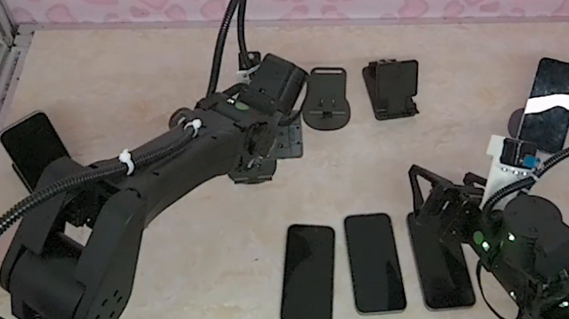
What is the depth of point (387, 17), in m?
1.26
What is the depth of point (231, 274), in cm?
91.8
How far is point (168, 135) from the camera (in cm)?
62.2
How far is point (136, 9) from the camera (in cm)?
123.9
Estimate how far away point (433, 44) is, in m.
1.21
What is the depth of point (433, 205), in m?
0.77
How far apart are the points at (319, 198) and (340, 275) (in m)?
0.12
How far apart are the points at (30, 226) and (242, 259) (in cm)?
45.7
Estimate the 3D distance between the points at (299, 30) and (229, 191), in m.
0.36
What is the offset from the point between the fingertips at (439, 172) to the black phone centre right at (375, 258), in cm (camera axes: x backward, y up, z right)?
-6.6, -13.4, -7.5
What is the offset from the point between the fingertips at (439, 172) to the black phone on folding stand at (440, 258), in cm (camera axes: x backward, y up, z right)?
-16.0, -15.9, 4.1
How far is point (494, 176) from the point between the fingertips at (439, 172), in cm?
11.0
